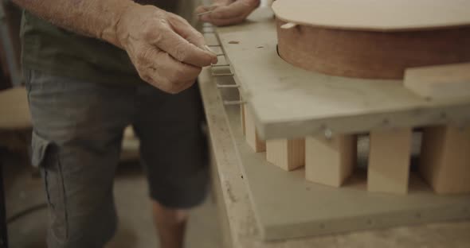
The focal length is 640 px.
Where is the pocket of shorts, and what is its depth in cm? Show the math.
Location: (52, 184)
Opposite edges: (34, 132), (64, 239)
Size in pixels = sqrt((64 - 34)^2 + (239 - 132)^2) = 111 px
Real size ≈ 21.4 cm
Depth = focal length * real size / size in pixels = 640 * 21.4 / 111 = 123.4 cm
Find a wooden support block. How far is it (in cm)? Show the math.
Location: (389, 160)
Opposite edges: (385, 191), (394, 129)
Size in pixels = sqrt((394 - 385)^2 + (191 - 129)^2) = 63 px
Real size ≈ 8.4 cm
Depth = focal length * real size / size in pixels = 640 * 8.4 / 63 = 85.3 cm
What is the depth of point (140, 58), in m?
0.952
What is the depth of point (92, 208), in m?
1.268
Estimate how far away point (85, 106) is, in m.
1.222
